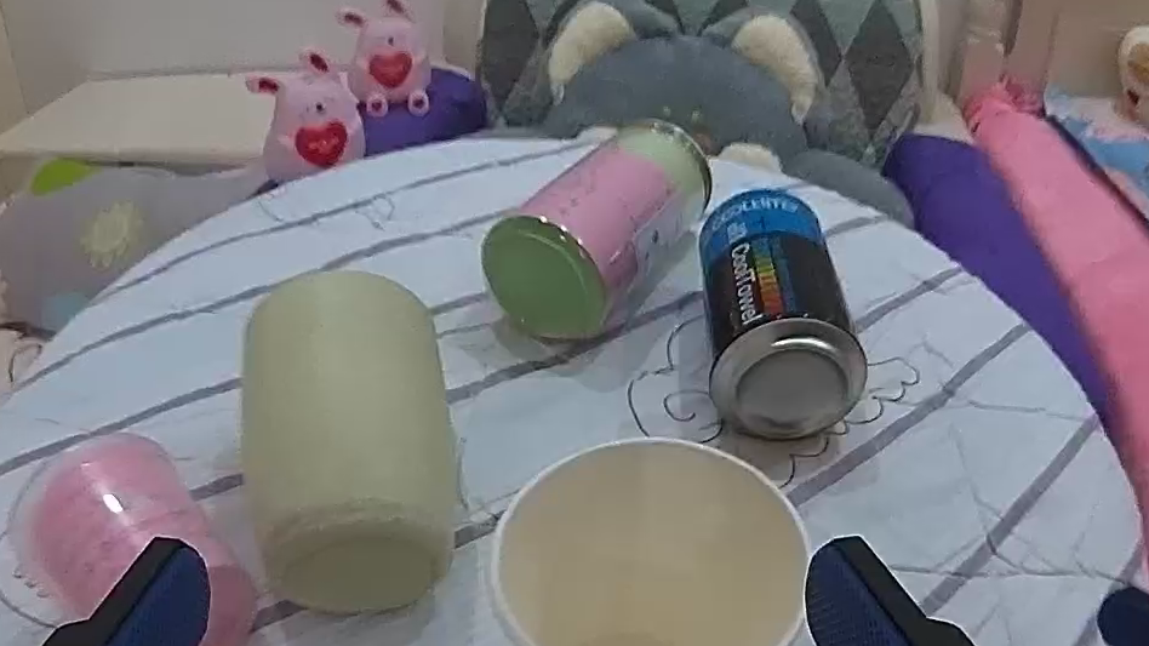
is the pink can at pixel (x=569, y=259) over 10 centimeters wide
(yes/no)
no
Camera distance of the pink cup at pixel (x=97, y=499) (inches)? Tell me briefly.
The pink cup at pixel (x=97, y=499) sits 8.1 inches from the camera.
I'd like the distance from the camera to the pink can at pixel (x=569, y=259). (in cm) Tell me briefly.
The distance from the camera to the pink can at pixel (x=569, y=259) is 31.9 centimeters.
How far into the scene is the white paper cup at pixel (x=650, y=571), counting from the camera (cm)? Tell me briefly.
The camera sees the white paper cup at pixel (x=650, y=571) at a depth of 20.2 centimeters.
